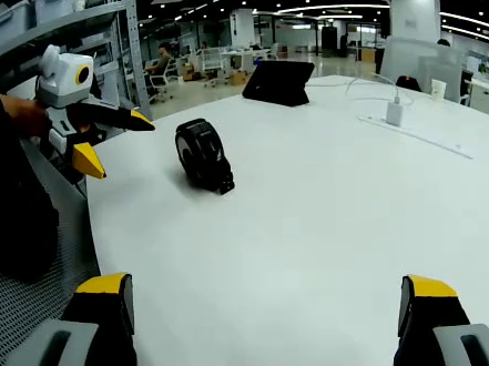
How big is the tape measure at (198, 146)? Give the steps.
True span ≈ 9.9 cm
Edges: (189, 121), (214, 189)
Span in the image = √((214 - 189)² + (189 - 121)²) = 72 px
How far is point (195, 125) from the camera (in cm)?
30.0
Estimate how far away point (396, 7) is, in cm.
373.6
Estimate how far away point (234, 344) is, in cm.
13.6
